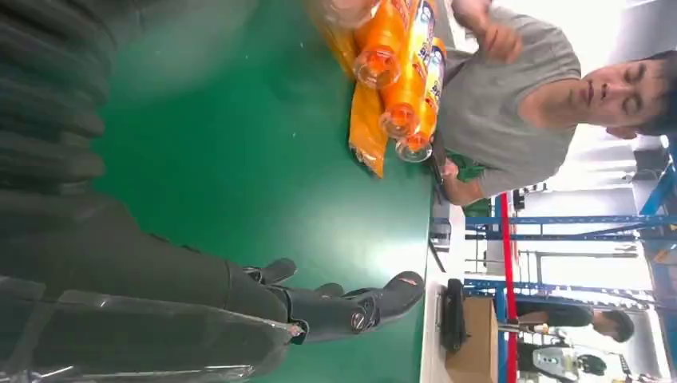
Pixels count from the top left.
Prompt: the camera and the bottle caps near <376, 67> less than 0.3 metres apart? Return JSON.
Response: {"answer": false}

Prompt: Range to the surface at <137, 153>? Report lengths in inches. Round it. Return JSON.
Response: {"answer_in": 8}

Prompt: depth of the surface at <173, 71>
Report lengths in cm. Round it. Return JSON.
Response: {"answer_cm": 24}

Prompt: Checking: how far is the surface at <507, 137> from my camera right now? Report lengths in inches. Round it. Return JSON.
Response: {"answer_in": 34}

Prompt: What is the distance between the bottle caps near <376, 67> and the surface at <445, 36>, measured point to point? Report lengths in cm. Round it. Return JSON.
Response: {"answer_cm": 106}

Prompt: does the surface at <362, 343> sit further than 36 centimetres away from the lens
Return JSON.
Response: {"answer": true}

